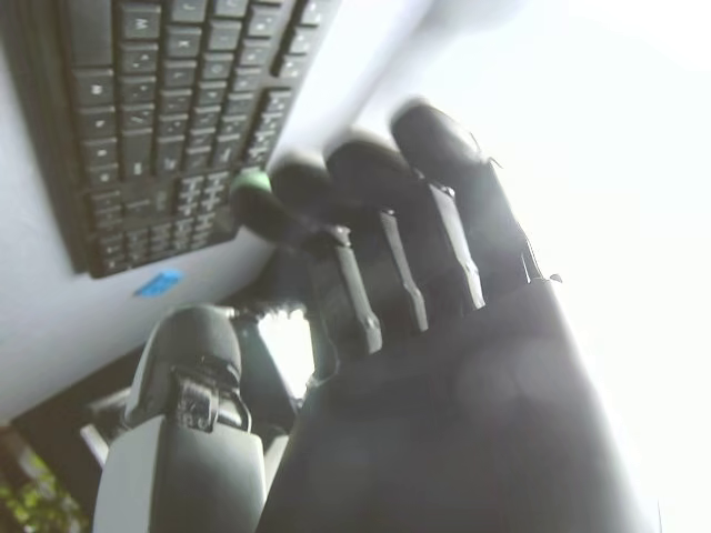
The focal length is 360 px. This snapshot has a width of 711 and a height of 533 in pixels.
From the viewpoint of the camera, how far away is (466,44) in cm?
39.3

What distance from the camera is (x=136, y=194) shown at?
0.262 metres

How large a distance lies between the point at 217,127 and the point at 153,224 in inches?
4.64

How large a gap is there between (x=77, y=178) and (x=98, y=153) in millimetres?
29

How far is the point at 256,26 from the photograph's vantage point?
19.1cm

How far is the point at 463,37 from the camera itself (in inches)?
15.26

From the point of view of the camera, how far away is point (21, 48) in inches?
6.07

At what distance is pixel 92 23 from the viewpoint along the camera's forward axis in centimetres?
14.6

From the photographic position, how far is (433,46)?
0.397m

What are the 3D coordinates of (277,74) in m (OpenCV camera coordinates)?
(-0.065, -0.132, 0.231)

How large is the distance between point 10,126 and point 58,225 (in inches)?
4.30

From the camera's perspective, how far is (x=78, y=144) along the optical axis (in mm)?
198

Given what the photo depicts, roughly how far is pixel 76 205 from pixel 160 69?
123mm

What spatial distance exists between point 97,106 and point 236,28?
8.1 cm

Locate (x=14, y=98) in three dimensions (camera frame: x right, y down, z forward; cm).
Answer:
(-17.8, -9.0, 17.1)

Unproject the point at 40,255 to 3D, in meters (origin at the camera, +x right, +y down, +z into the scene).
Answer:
(-0.268, -0.022, 0.283)

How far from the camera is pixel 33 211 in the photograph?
24.2 cm
